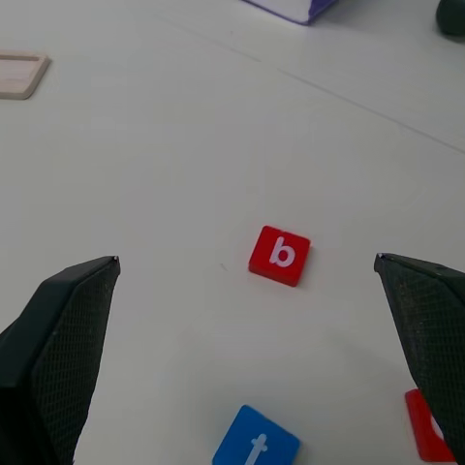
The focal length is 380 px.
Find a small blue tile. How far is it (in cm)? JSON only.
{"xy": [255, 441], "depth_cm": 15.0}
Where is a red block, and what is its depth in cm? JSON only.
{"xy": [280, 251], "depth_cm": 21.5}
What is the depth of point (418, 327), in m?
0.084
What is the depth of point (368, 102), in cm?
30.6
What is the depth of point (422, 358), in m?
0.082
